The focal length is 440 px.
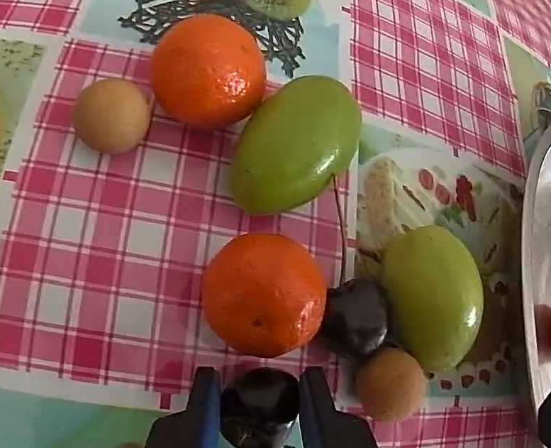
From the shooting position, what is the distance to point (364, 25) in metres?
0.205

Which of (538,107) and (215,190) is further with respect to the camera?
(538,107)

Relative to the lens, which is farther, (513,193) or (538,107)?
(538,107)

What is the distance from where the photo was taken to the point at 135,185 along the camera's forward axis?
14.1cm

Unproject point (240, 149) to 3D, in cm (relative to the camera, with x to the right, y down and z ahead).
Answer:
(-1.1, -2.3, 13.4)

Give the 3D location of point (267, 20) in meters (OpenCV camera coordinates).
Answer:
(-0.003, -0.093, 0.183)

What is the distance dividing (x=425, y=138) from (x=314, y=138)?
0.286 feet

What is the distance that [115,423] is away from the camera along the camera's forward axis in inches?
4.58

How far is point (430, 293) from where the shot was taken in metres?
0.138

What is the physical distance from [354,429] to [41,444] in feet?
0.304

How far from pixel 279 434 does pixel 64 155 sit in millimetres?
114

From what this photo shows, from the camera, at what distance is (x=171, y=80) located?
128 mm

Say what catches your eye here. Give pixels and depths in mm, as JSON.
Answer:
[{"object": "dark cherry", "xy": [260, 407], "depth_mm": 114}]

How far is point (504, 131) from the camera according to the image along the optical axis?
0.751ft

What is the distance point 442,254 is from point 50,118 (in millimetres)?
144

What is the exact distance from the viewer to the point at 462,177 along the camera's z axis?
0.659ft

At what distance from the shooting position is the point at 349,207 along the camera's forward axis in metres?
0.171

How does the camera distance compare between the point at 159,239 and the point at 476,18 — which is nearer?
the point at 159,239
